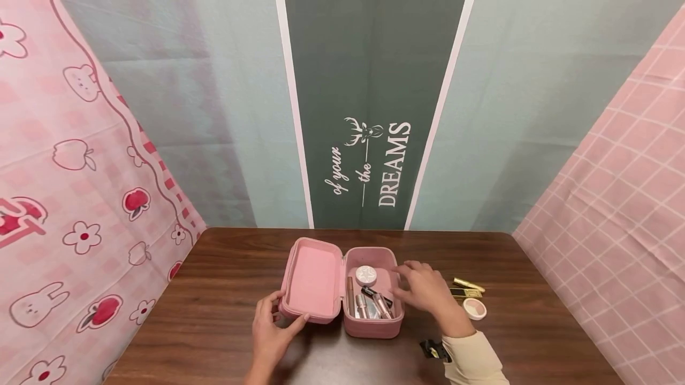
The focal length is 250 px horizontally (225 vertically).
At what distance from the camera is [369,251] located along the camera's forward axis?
63.4cm

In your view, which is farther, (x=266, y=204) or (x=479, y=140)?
(x=266, y=204)

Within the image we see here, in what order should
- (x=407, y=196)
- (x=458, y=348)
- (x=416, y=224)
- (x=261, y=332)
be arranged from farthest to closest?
1. (x=416, y=224)
2. (x=407, y=196)
3. (x=261, y=332)
4. (x=458, y=348)

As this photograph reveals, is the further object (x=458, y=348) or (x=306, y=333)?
(x=306, y=333)

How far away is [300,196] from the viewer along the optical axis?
719 millimetres

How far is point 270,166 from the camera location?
0.65m

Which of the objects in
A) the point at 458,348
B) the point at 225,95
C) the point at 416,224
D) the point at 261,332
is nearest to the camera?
the point at 458,348

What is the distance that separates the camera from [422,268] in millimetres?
487

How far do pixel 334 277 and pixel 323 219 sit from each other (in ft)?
0.79

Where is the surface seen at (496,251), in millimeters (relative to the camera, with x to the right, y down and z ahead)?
(479, 196, 742)

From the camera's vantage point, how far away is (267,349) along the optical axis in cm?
40.0

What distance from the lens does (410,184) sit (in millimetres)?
683

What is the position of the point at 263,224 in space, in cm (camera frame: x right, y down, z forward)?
(-24.1, 11.6, 80.5)

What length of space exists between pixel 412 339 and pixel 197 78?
0.74m

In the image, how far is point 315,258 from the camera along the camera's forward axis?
0.62 m

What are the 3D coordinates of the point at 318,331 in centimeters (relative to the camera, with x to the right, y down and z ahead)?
(-4.1, 34.4, 55.1)

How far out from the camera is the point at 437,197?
712 millimetres

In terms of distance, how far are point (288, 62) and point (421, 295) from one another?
1.742 feet

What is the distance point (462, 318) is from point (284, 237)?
1.797 ft

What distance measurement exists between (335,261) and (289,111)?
403 mm

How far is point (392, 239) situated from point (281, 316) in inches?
16.22

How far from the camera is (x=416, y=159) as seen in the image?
0.62 m

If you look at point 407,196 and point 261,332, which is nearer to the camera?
point 261,332
